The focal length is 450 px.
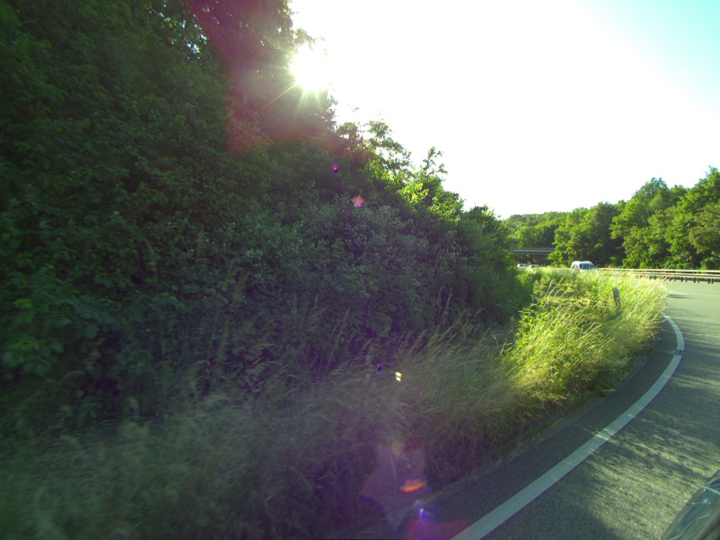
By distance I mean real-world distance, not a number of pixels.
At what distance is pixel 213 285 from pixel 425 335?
412 centimetres

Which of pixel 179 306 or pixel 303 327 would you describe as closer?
pixel 179 306

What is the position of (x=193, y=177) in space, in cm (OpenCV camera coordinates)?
(-243, -129, 648)

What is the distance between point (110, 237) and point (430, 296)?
625cm

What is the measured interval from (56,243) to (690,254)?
81497 millimetres

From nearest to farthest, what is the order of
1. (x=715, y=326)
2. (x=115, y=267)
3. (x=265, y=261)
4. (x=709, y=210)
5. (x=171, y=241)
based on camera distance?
1. (x=115, y=267)
2. (x=171, y=241)
3. (x=265, y=261)
4. (x=715, y=326)
5. (x=709, y=210)

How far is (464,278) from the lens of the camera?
10490 mm

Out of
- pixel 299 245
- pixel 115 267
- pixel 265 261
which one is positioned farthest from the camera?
pixel 299 245

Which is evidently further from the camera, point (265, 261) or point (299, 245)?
point (299, 245)

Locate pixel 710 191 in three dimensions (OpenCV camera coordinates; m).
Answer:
(48.53, -10.55, 62.16)

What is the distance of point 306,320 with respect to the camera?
22.2 ft

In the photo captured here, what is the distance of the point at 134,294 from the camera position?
222 inches

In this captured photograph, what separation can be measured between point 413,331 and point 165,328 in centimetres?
440

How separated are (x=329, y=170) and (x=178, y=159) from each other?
5.75 metres

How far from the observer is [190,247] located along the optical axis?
21.8ft

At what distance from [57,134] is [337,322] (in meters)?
4.41

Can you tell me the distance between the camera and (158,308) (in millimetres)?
5529

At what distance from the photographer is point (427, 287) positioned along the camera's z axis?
9764 mm

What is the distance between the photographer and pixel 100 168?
19.1ft

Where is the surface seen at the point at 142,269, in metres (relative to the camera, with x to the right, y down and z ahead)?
(-3.13, 0.00, 6.40)

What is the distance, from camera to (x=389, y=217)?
10642mm

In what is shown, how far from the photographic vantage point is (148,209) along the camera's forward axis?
6.28 metres

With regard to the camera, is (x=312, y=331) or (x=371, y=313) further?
(x=371, y=313)
